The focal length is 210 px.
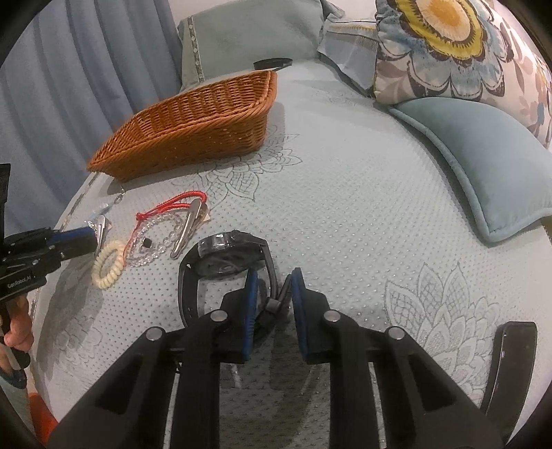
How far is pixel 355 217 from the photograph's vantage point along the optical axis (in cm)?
16.2

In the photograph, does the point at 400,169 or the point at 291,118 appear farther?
the point at 291,118

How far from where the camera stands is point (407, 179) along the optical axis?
189mm

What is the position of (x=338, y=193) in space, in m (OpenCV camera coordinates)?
(0.056, -0.027, 0.179)

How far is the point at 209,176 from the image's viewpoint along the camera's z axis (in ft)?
0.721

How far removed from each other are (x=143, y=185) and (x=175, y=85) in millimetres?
1043

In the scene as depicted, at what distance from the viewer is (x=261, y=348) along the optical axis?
11.0cm

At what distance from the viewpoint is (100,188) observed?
28.8cm

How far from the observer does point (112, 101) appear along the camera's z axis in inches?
20.75

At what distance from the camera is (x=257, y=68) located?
778mm

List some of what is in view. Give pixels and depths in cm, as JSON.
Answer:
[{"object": "black watch", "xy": [228, 257], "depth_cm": 11.8}]

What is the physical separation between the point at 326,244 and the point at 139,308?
154 millimetres

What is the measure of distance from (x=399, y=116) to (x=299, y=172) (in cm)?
22.5

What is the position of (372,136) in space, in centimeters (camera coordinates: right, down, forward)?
(12.7, -11.4, 24.0)

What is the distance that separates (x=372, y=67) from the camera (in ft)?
1.049

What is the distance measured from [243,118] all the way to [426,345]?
0.226 m

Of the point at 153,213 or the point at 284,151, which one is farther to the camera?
the point at 284,151

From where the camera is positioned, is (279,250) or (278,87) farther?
(278,87)
